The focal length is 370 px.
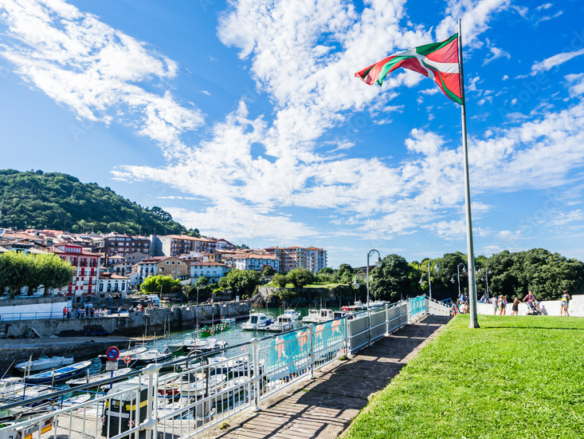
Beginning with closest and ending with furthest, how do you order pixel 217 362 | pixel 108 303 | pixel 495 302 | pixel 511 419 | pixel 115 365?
pixel 511 419 → pixel 217 362 → pixel 495 302 → pixel 115 365 → pixel 108 303

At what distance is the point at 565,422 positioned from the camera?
4033 mm

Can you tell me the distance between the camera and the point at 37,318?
4441cm

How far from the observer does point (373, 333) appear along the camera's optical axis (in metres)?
11.4

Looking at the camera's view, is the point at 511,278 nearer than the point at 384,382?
No

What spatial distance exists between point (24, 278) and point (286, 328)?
32.0 m

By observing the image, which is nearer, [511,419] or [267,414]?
[511,419]

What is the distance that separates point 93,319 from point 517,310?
154 ft

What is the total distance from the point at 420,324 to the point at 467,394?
11.1m

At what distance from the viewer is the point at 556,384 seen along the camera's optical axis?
17.3 feet

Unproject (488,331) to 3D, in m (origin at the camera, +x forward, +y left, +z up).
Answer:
(10.82, -6.17, -3.51)

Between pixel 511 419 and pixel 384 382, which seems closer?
pixel 511 419

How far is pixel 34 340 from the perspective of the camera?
4012cm

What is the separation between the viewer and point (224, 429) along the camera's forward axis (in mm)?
5158

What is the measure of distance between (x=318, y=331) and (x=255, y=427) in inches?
132

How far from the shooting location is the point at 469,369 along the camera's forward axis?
654 cm

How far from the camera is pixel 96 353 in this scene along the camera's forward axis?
132 ft

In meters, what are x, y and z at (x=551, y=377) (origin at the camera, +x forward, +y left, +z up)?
(5.62, -4.31, -2.63)

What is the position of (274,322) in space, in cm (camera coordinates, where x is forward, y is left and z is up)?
(5306, 230, -1501)

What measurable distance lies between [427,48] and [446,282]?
233 feet

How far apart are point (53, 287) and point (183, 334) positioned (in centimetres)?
1805

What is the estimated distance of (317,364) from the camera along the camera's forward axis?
27.2 feet

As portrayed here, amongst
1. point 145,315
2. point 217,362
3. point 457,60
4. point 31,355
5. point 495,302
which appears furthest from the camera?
point 145,315
